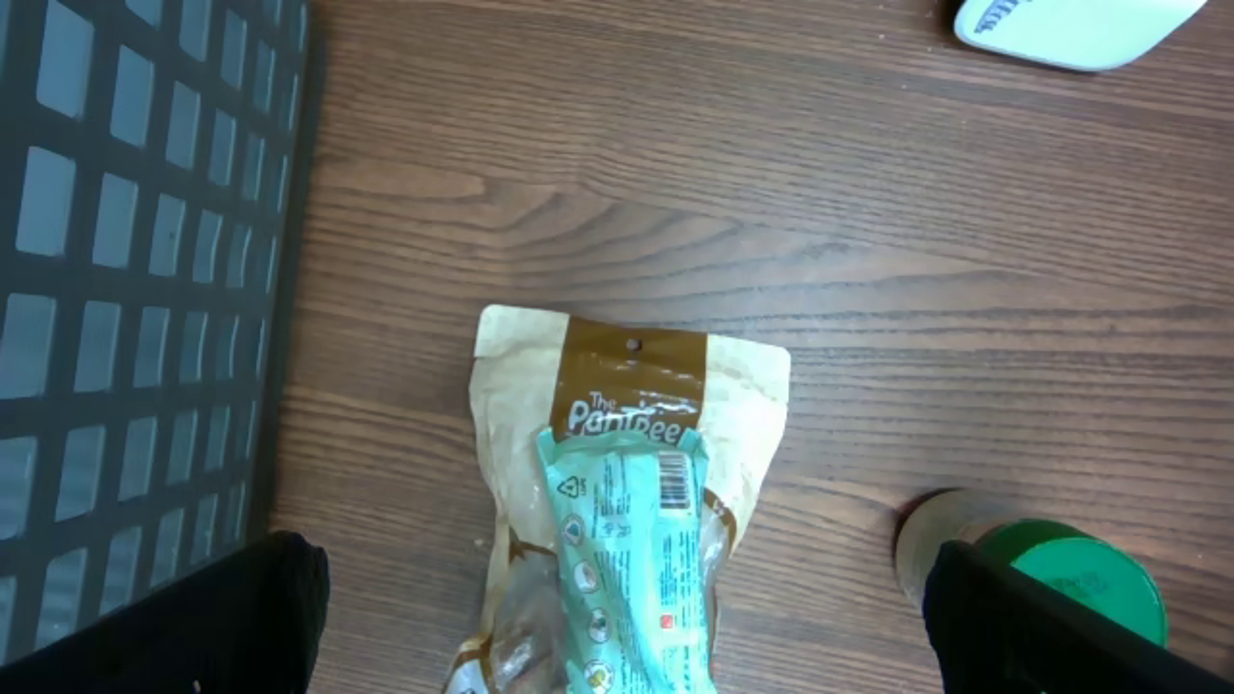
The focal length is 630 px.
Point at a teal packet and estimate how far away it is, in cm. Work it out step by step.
Location: (623, 479)
Opposite edges: (559, 563), (699, 560)
Apparent span = sqrt((699 - 559)**2 + (563 - 560)**2) = 140 px
Actual span ~ 6.0 cm
Distance = focal length * actual span / apparent span = 630 * 6.0 / 140 = 27.0 cm
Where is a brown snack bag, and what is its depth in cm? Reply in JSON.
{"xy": [581, 376], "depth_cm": 29.2}
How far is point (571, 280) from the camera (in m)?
0.316
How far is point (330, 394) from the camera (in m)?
0.318
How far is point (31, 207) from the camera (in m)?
0.149
